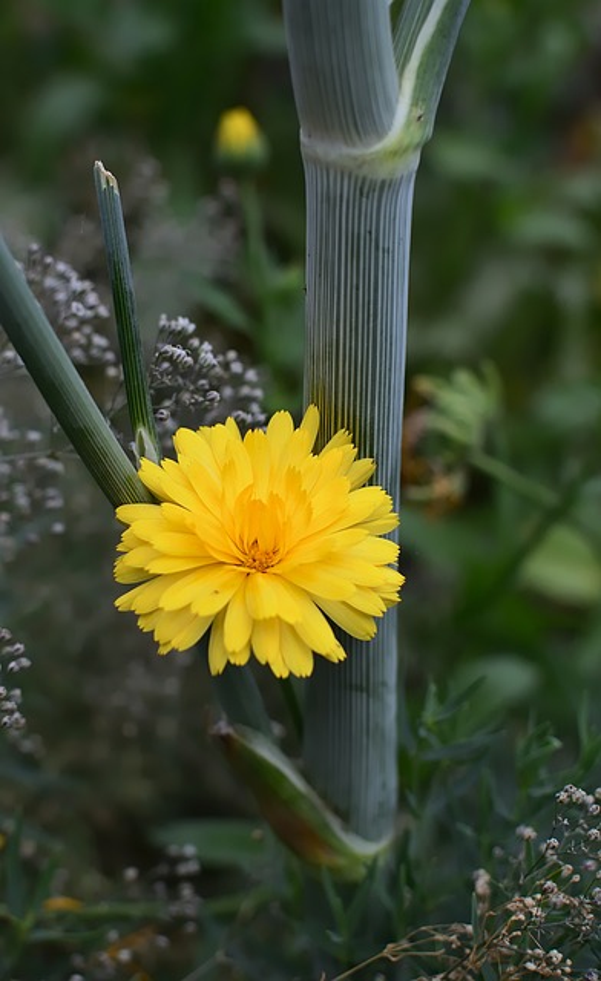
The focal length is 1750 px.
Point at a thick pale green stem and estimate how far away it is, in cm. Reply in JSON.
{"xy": [374, 425], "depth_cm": 33.0}
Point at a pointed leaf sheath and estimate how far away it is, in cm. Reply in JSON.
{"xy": [295, 807], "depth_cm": 35.7}
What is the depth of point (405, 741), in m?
0.387
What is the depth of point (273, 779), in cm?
35.2
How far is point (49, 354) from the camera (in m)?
0.302
